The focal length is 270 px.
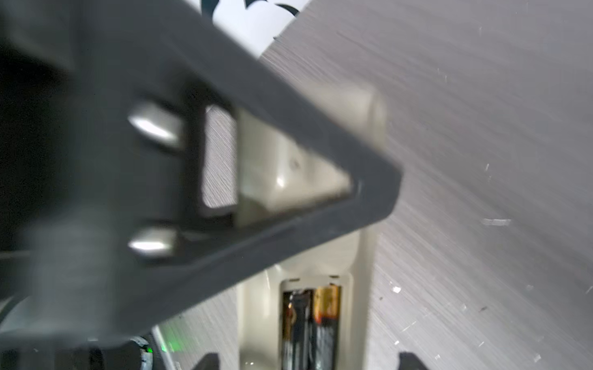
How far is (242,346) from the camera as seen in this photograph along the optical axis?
90mm

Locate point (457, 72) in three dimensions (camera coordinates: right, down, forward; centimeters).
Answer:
(19.7, -12.7, 33.7)

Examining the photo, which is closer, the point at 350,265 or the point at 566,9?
the point at 350,265

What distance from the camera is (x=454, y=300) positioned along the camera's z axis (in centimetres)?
24.5

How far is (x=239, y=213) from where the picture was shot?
0.270ft

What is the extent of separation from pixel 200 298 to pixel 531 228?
30.5 centimetres

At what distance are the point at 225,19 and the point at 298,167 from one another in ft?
1.688

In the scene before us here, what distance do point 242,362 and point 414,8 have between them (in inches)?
18.34

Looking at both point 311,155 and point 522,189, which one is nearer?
point 311,155

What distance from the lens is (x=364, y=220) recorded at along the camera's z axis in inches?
3.13

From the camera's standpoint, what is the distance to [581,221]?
0.758ft

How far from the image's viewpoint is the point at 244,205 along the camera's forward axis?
0.081 meters

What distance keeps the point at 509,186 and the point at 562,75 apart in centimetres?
13.2

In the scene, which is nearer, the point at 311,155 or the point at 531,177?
the point at 311,155

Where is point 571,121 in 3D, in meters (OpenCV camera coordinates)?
(0.277, -0.059, 0.267)

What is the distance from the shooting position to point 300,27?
0.483 m

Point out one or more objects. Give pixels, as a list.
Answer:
- remote control [259, 335]

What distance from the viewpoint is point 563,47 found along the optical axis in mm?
299
